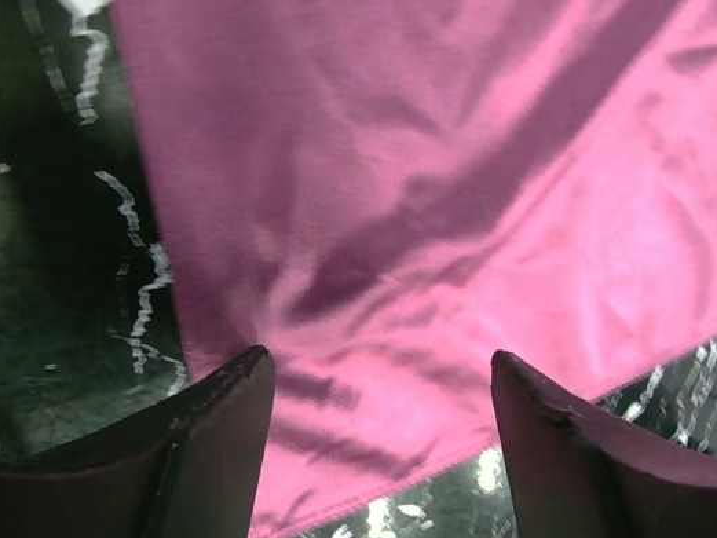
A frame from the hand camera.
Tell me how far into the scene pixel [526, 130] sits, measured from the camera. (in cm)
17.3 centimetres
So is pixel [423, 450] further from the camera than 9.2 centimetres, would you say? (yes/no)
yes
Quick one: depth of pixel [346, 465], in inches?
7.7 inches
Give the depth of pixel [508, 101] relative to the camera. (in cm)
16.6 centimetres
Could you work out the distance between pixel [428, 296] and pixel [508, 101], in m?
0.068 metres
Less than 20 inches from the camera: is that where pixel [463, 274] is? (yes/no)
yes
